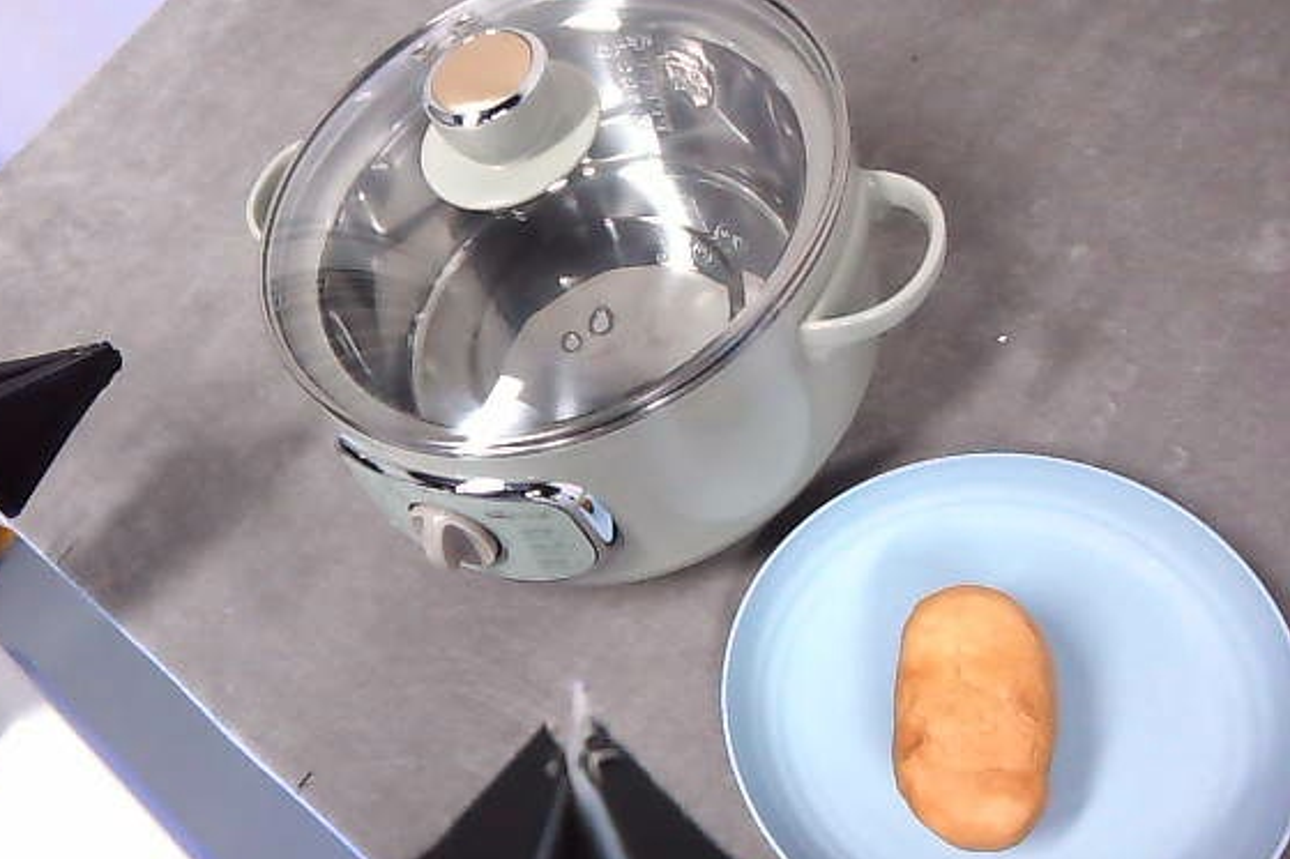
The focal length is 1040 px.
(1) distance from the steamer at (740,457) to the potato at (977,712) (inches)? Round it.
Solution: approx. 5 inches
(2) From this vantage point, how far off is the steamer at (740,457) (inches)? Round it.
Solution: approx. 15 inches
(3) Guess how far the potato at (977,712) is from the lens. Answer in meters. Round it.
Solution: approx. 0.35 meters
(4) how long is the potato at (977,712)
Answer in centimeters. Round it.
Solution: approx. 9 centimeters
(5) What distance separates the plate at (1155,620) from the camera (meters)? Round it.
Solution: approx. 0.39 meters
